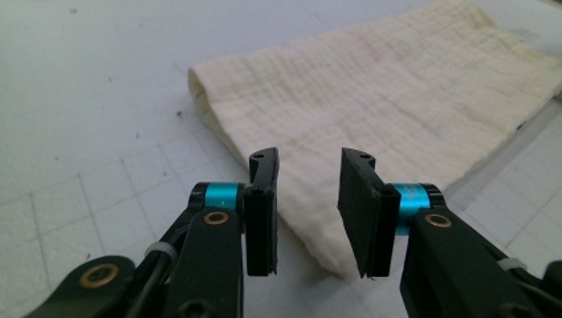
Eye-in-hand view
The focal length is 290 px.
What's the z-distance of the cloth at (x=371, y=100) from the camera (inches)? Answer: The z-distance from the camera to the cloth at (x=371, y=100) is 8.0 in.
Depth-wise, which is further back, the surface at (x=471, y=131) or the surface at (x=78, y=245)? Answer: Comparing the surface at (x=78, y=245) and the surface at (x=471, y=131), the more distant object is the surface at (x=471, y=131).
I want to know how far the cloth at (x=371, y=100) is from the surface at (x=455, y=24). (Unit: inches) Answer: The distance separating the cloth at (x=371, y=100) and the surface at (x=455, y=24) is roughly 5.8 in.
